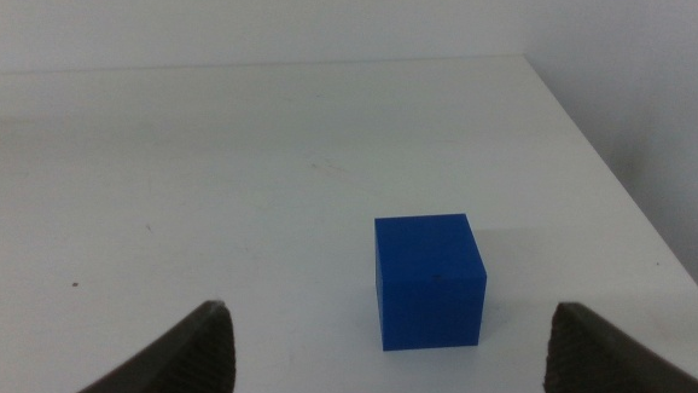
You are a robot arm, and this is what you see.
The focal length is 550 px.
Is it more than 62 cm from the camera to the spot at 465,316? Yes or no? No
If I'm looking through this camera, how far away is the spot at 111,235? I'd estimate 37.4 cm.
Relative to the camera, is the spot at 91,271 farther off than the spot at 338,168? Yes or no? No
